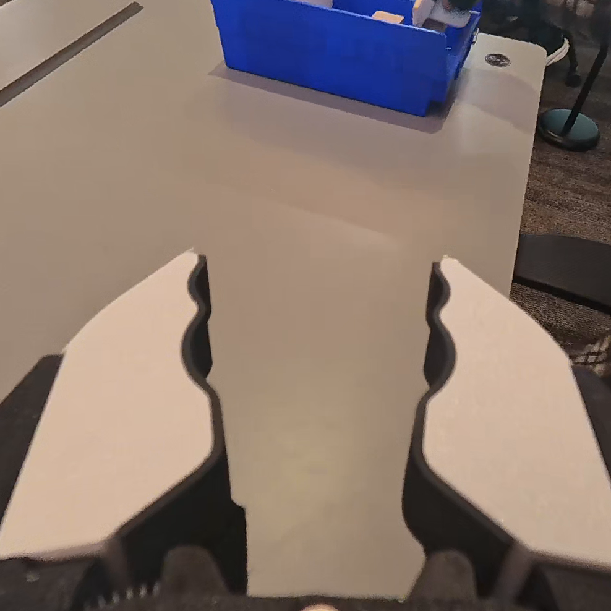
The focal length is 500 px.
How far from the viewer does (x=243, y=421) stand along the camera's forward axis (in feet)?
1.136

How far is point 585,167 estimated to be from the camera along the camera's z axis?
1.732 meters

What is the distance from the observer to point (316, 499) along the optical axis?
1.033ft

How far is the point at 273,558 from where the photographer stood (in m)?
0.294

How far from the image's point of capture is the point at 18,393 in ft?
0.273

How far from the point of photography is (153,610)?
0.052 meters

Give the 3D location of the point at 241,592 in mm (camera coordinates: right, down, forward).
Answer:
(-35, 161, 284)

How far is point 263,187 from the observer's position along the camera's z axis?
0.497 meters

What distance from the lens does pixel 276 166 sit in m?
0.518

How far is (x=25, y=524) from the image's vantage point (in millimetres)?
65
